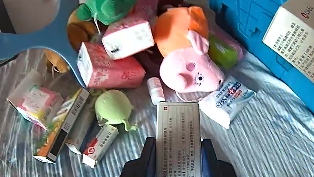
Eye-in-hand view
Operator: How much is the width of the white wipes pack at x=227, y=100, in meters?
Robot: 0.065 m.
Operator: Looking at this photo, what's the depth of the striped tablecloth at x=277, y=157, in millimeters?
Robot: 339 mm.
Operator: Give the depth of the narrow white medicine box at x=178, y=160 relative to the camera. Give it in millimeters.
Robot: 114 mm.
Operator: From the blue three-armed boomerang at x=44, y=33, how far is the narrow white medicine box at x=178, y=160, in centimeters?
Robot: 38.2 cm.
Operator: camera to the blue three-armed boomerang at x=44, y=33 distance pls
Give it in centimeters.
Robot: 33.8 cm.
